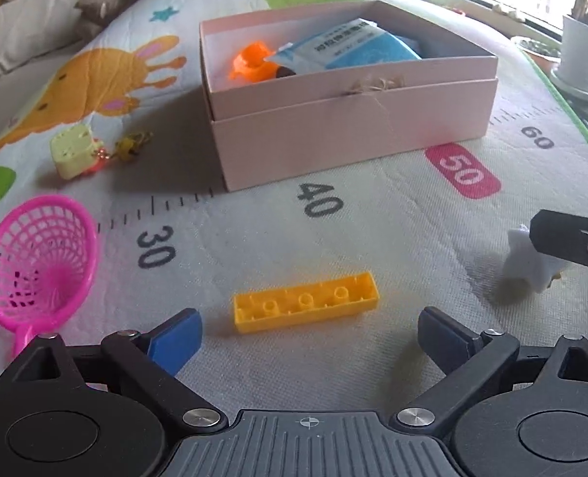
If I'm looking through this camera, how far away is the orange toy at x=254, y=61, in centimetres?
From the lens, the orange toy at x=254, y=61 is about 33.0 centimetres away.
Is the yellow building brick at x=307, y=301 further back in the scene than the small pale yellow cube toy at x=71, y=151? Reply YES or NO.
NO
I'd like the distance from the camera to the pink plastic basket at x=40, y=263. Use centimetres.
The distance between the lens and the pink plastic basket at x=40, y=263 is 19.4 centimetres.
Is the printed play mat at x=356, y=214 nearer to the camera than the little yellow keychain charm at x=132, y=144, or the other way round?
Between the little yellow keychain charm at x=132, y=144 and the printed play mat at x=356, y=214, the one closer to the camera is the printed play mat.
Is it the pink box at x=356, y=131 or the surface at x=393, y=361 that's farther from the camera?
Between the surface at x=393, y=361 and the pink box at x=356, y=131, the one that lies farther from the camera is the pink box at x=356, y=131.
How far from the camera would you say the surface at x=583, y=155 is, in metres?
The depth of the surface at x=583, y=155 is 0.232 metres.
